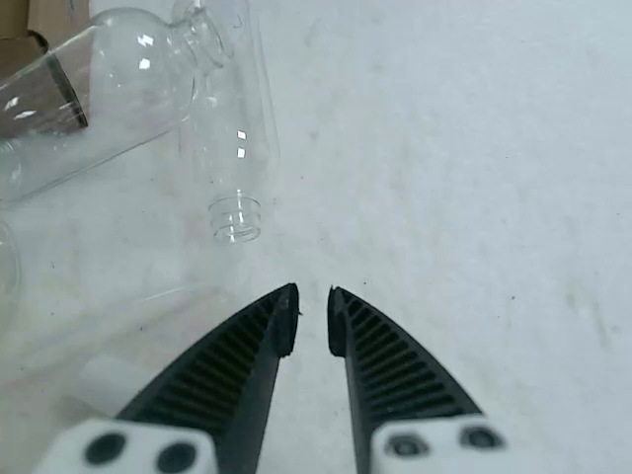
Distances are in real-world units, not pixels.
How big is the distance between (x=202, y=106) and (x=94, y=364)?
12.7 cm

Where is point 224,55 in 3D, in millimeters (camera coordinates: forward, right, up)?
(235, -53, 95)

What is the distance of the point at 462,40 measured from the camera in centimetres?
26.6

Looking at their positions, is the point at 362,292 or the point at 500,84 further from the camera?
the point at 500,84

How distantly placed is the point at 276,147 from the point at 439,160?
83 mm

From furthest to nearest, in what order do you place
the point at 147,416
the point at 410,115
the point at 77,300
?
the point at 410,115 > the point at 77,300 > the point at 147,416

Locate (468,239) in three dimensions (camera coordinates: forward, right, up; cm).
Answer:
(21.0, 6.8, -0.1)

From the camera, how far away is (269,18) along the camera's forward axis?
0.251 m

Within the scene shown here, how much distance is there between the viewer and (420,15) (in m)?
0.270

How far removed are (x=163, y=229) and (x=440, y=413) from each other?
14.5 centimetres

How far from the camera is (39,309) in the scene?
171 millimetres

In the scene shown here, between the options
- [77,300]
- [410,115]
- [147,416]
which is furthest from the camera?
[410,115]

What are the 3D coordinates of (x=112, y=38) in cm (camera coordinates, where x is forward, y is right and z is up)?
(21.5, -10.2, 9.6)

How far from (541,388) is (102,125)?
8.84 inches

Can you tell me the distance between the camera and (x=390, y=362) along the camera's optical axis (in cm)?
10.2

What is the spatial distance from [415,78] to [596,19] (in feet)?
0.482

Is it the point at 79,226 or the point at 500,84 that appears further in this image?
the point at 500,84

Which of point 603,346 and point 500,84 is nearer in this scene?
point 603,346

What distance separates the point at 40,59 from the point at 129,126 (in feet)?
0.140

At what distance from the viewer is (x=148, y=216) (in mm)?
193

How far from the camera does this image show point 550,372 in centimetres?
18.8

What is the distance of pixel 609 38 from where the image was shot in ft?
0.939

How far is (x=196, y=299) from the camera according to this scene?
18.1 centimetres
